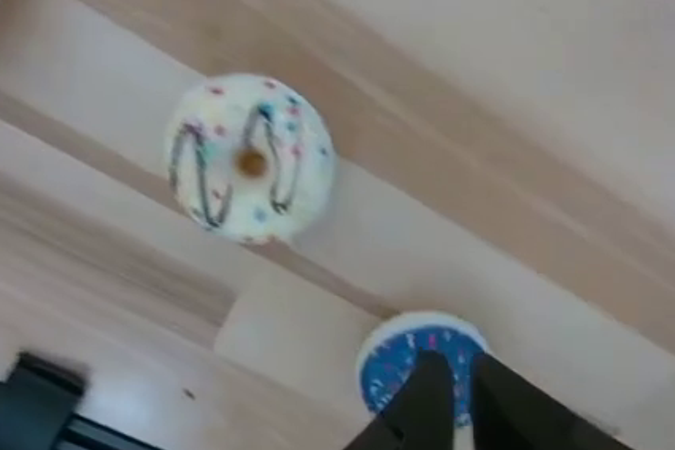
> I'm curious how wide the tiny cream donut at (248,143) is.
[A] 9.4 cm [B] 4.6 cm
[B]
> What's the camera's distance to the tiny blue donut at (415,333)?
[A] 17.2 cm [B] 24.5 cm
[A]
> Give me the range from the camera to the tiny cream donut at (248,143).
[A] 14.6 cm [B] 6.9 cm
[A]
